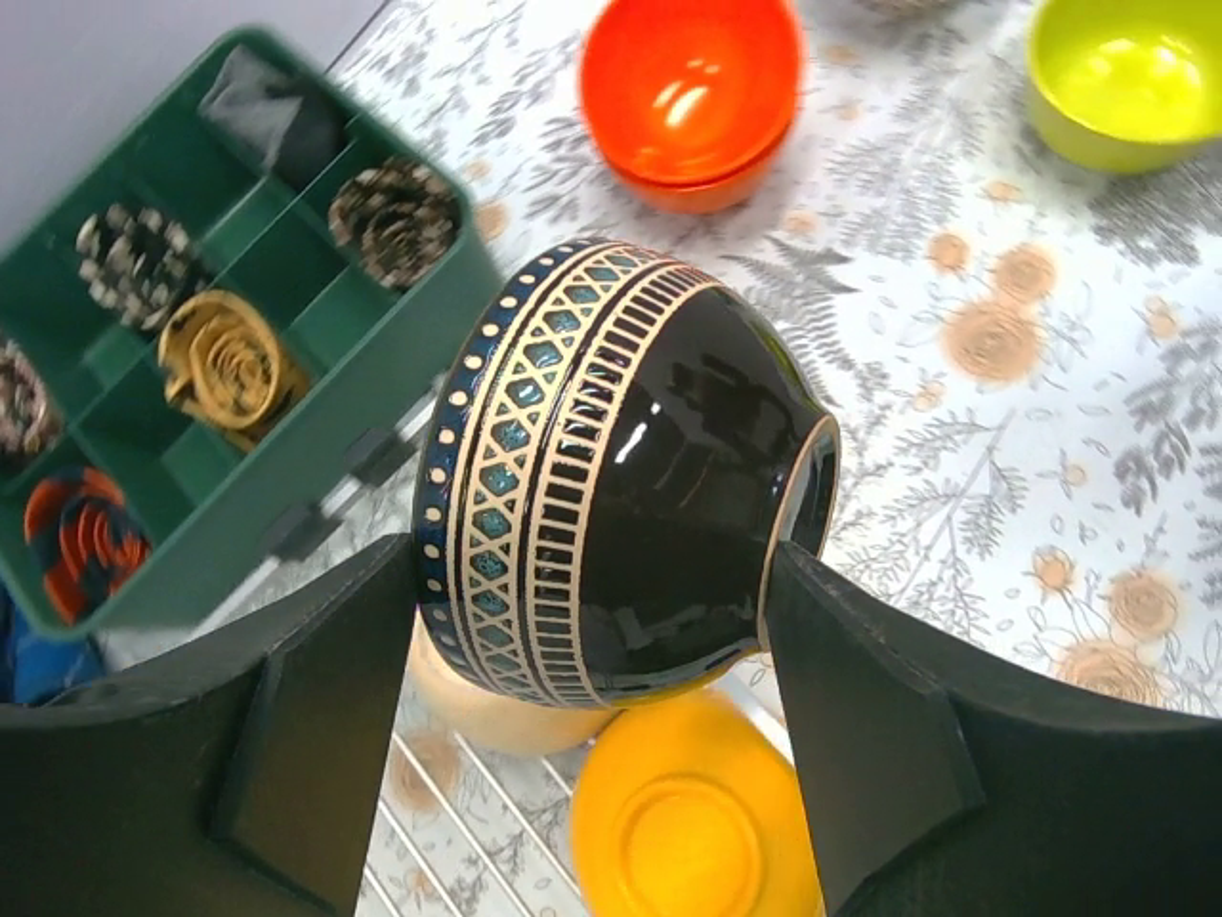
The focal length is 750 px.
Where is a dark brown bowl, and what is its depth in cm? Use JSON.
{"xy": [631, 478], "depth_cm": 12.8}
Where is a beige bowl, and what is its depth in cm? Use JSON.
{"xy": [478, 707], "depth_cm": 28.4}
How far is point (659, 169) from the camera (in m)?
0.39
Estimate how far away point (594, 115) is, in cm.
38.3
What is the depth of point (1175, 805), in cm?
4.7
